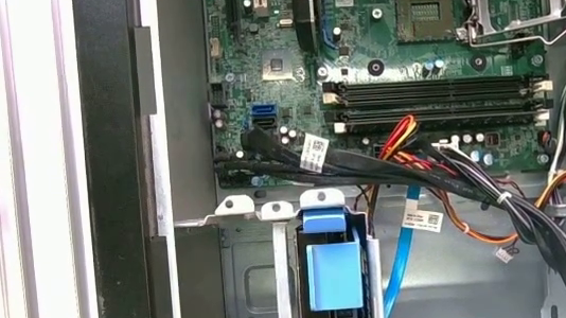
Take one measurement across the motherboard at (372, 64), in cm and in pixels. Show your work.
Real size ≈ 24.2 cm
Edge pixels: (208, 64), (544, 64)
Size in the image = 544 - 208 = 336 px
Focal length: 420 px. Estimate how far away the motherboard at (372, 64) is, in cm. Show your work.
Distance = focal length × real size / size in the image = 420 × 24.2 / 336 = 30.2 cm
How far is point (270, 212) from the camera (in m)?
0.163
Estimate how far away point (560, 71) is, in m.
0.313
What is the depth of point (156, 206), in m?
0.153
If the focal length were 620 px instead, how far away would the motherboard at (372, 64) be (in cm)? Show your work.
Distance = focal length × real size / size in the image = 620 × 24.2 / 336 = 44.7 cm
